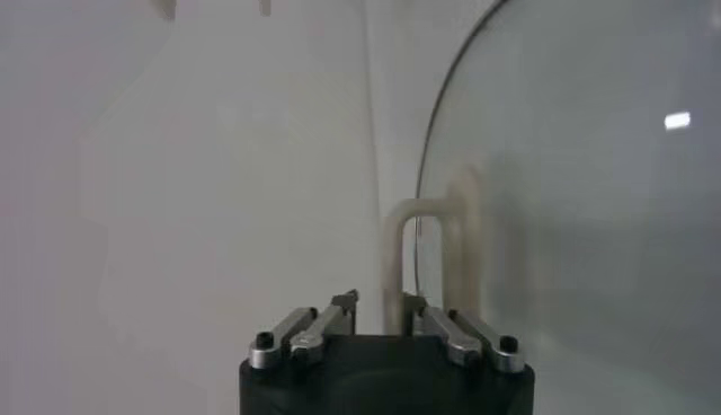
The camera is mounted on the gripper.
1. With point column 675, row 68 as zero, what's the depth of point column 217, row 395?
Point column 217, row 395 sits 36.8 cm further back.
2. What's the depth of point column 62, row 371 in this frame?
Maybe 47.1 cm.
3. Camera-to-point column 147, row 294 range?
Depth: 47.9 cm.
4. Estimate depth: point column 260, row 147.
Around 48.7 cm.
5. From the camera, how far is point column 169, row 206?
Looks like 47.8 cm.
